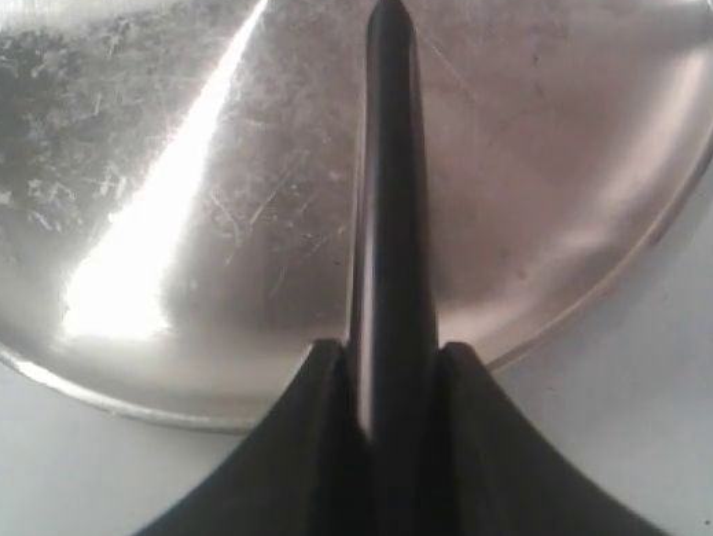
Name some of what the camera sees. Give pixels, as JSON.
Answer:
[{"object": "knife", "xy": [390, 142]}]

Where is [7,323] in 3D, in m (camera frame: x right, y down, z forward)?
(-0.096, 0.015, 0.194)

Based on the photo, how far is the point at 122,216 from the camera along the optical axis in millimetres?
196

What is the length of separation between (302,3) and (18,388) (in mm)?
136

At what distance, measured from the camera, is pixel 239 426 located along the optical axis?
181 mm

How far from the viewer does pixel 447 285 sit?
18.4 centimetres

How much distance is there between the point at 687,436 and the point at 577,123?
89 millimetres

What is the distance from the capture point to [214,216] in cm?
19.3

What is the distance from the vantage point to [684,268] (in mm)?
181

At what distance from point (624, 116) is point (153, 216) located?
0.448ft

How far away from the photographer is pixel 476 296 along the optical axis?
0.183m

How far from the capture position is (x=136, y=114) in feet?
0.661

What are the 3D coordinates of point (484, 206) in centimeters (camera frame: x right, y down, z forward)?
(3.6, -1.7, 18.7)

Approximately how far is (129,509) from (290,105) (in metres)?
0.118

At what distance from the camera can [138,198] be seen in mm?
196
